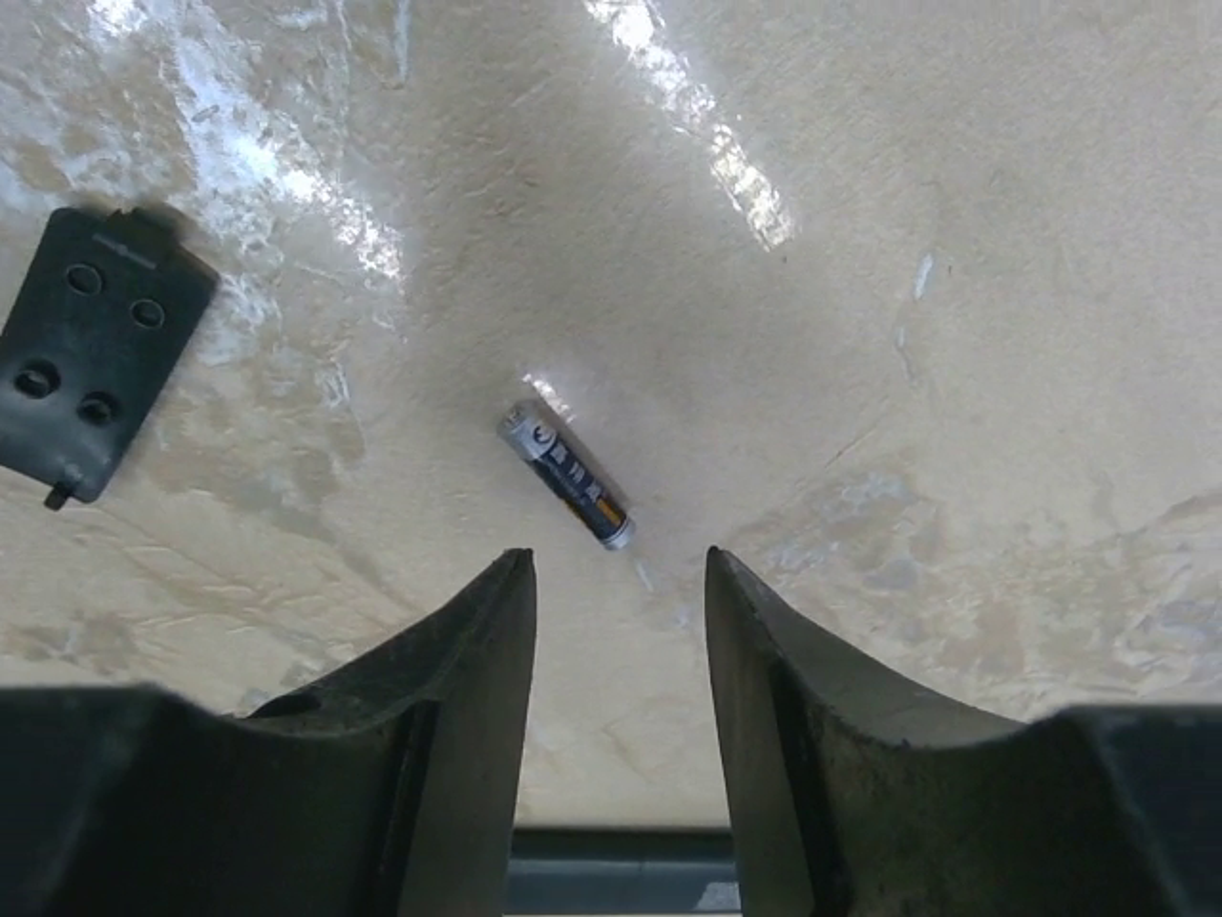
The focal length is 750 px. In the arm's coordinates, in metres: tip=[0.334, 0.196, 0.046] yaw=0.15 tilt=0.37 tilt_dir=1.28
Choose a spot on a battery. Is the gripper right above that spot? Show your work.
Battery: at (527, 430)
Where the gripper would land: (599, 482)
Error right in the picture ≈ -0.016 m
Error up in the picture ≈ 0.014 m
Picture right, in the arm's axes = (cos(yaw), sin(yaw)) = (cos(0.15), sin(0.15)) = (0.989, 0.149)
Picture up, in the arm's axes = (-sin(yaw), cos(yaw)) = (-0.149, 0.989)
Move = error right × picture right + error up × picture up = -0.016 × (0.989, 0.149) + 0.014 × (-0.149, 0.989) = (-0.018, 0.011) m
Goal = tip + move = (0.334, 0.196) + (-0.018, 0.011) = (0.316, 0.207) m
Length of the move = √((-0.018)² + 0.011²) = 0.021 m
Lined up (within 0.02 m)? 0.021 ≥ 0.02, so no
